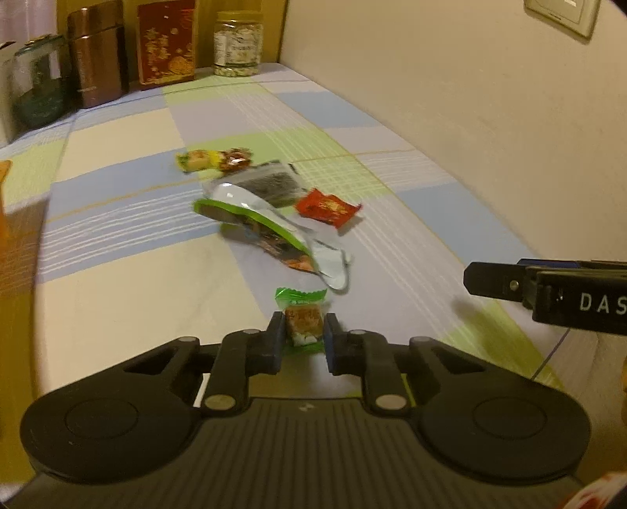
Quick one: the red candy narrower than 6.1 cm? (Y/N) Answer: Y.
With respect to the red candy at <327, 207>, what is the relative position of the dark packet at <270, 181> along the camera's left/right, up/down and forward/back axes? Answer in cm. Answer: left: 4.6, then up: 2.3, then forward: 0.7
Depth from the camera, the red candy as reference: is the small green-wrapped snack farther or closer? Answer: closer
In the image, going from the red candy to the small green-wrapped snack, is the direction up or down? Answer: down
